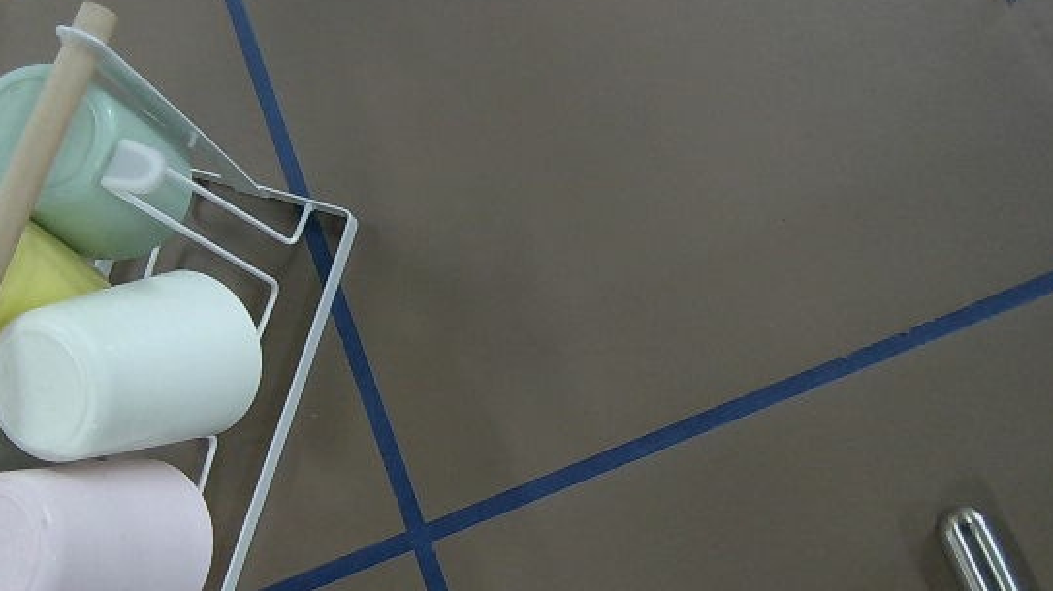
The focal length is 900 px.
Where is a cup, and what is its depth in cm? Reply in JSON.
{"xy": [148, 361], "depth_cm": 34.5}
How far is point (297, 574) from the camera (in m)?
0.460
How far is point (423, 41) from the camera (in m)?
0.519
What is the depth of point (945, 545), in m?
0.423
